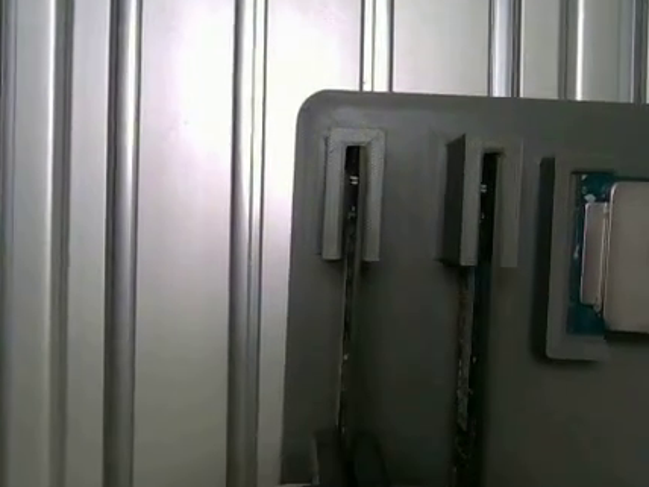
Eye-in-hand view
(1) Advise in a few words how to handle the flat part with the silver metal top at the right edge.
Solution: Hold it gently by its edges.
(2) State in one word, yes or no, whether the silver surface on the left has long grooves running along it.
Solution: Yes
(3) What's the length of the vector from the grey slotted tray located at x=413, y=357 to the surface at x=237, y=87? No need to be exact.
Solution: 0.10 m.
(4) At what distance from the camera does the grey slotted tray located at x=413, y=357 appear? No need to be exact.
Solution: 0.18 m.
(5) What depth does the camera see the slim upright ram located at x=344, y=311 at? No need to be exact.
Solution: 0.18 m.
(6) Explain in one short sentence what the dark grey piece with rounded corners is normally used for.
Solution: It holds parts in place in its slots.
